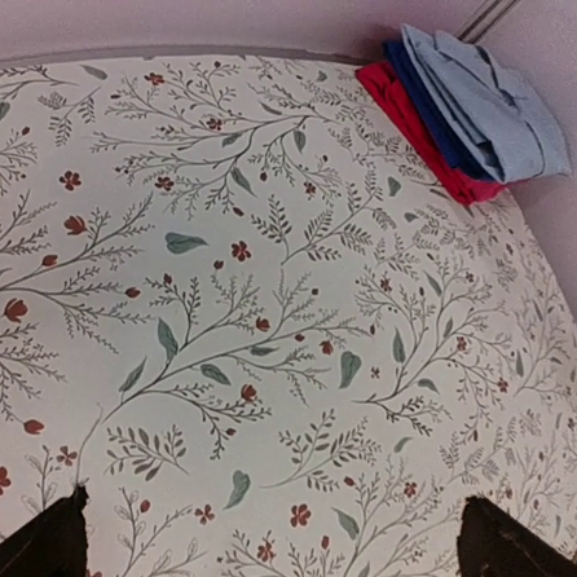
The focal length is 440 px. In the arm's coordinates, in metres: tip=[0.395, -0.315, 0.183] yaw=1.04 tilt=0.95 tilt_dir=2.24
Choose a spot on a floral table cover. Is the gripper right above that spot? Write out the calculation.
Floral table cover: at (180, 285)
Where the gripper would land: (139, 500)
Gap right in the image: about 0.018 m
Gap up in the image: about 0.146 m
Image right, in the arm's axes = (cos(yaw), sin(yaw)) = (cos(1.04), sin(1.04)) = (0.506, 0.862)
Image up, in the arm's axes = (-sin(yaw), cos(yaw)) = (-0.862, 0.506)
Move = gap right * image right + gap up * image up = 0.018 * (0.506, 0.862) + 0.146 * (-0.862, 0.506) = (-0.117, 0.089) m
New position = tip + move = (0.395, -0.315) + (-0.117, 0.089) = (0.278, -0.226) m
Length of the move = sqrt((-0.117)^2 + 0.089^2) = 0.147 m
Lined up (within 0.02 m)? 0.147 >= 0.02, so no
